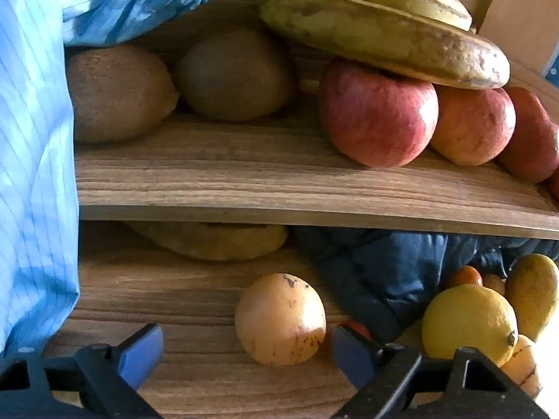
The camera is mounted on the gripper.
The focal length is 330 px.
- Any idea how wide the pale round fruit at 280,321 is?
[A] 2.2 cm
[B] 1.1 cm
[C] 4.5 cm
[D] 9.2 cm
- [C]
